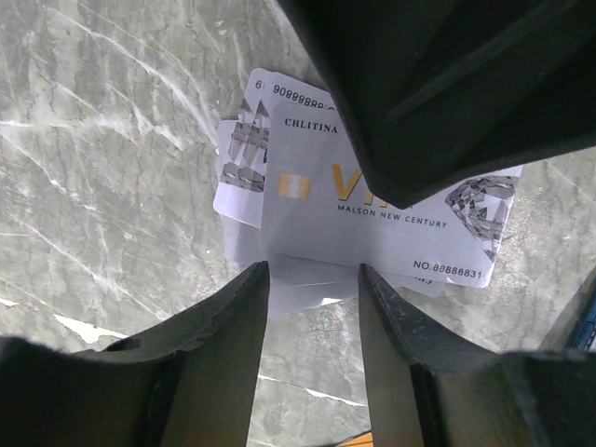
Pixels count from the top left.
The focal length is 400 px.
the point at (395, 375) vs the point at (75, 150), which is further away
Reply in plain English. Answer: Given the point at (395, 375) and the point at (75, 150), the farther one from the lens is the point at (75, 150).
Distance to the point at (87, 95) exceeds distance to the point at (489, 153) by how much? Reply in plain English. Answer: The point at (87, 95) is farther from the camera than the point at (489, 153) by 75 millimetres.
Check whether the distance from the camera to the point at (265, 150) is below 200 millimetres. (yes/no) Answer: Yes
